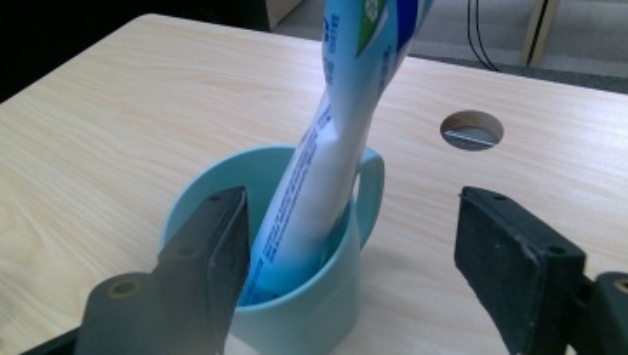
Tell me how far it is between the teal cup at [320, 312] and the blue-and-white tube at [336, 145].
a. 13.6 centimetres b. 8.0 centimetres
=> b
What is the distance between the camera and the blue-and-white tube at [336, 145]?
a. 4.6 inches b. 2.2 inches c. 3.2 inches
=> a
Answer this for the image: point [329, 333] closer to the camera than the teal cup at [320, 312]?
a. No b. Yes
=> a
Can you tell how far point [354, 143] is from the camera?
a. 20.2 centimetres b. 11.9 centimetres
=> b
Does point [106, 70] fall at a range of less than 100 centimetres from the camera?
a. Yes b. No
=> a
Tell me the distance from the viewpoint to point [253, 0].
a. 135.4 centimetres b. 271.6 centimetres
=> a
